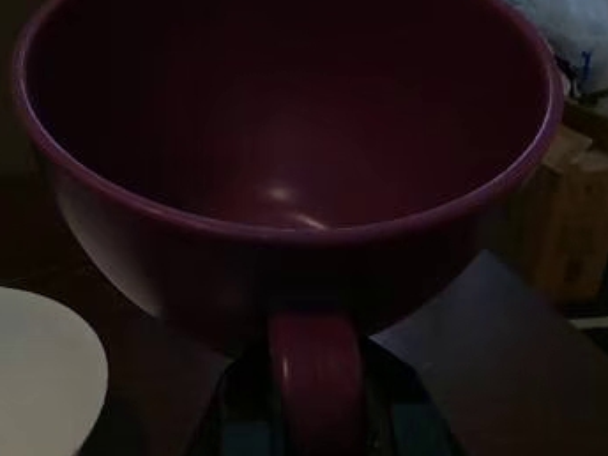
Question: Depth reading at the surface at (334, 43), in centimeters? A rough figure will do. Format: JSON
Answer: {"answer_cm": 16}

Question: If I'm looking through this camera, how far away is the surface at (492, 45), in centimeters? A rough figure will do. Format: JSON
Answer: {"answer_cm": 13}

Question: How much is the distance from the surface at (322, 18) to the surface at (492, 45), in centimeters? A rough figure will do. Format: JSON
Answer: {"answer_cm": 4}

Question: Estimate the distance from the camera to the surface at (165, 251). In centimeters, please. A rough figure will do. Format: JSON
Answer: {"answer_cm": 9}

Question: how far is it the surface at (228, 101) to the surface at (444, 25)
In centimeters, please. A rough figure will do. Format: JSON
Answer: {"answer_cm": 5}

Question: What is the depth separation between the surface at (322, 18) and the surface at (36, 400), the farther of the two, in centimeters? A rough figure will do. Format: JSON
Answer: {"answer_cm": 14}

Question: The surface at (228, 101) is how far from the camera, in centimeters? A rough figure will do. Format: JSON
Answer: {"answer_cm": 17}

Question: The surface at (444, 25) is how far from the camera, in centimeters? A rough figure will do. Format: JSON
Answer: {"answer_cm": 15}

